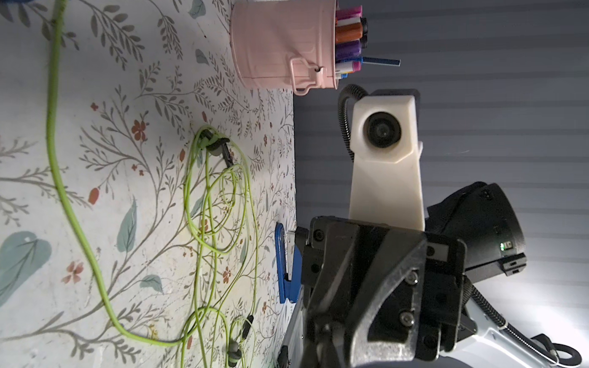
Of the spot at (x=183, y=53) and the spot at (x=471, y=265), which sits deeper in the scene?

The spot at (x=183, y=53).

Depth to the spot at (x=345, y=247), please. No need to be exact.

15 cm.

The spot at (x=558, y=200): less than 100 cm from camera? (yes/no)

Yes.

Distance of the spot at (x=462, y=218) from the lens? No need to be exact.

21 cm.

